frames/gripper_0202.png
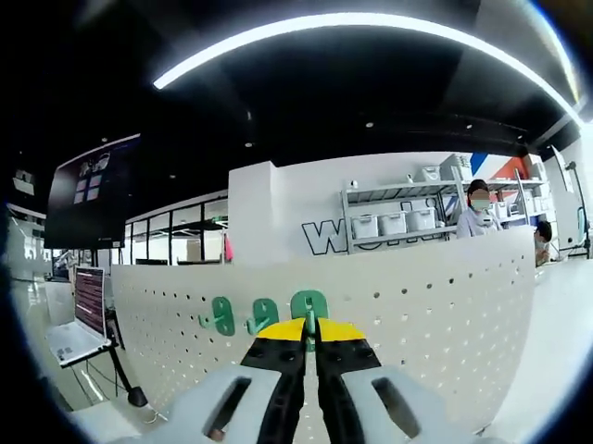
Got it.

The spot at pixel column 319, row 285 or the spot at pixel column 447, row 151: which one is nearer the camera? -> Pretty sure it's the spot at pixel column 319, row 285.
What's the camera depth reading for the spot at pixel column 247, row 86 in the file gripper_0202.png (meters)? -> Approximately 1.61 meters.
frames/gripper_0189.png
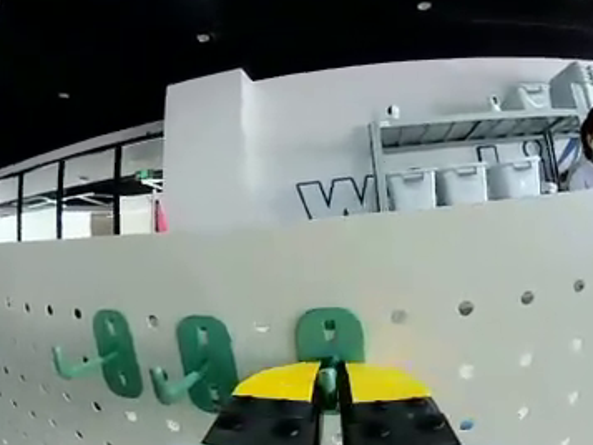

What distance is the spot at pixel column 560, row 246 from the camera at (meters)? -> 0.11 meters, roughly.
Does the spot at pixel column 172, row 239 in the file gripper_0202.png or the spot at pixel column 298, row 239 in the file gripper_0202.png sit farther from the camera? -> I'd go with the spot at pixel column 172, row 239 in the file gripper_0202.png.
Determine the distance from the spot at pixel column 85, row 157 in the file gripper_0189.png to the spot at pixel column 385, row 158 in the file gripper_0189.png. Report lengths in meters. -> Just about 3.61 meters.
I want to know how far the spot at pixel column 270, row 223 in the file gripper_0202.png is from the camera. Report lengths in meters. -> Depth: 2.60 meters.
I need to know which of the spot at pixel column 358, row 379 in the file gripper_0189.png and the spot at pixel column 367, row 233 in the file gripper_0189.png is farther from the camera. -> It would be the spot at pixel column 367, row 233 in the file gripper_0189.png.
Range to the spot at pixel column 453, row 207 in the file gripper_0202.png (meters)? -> Depth: 2.36 meters.
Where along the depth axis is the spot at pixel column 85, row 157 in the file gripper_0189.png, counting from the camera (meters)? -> Looks like 3.83 meters.
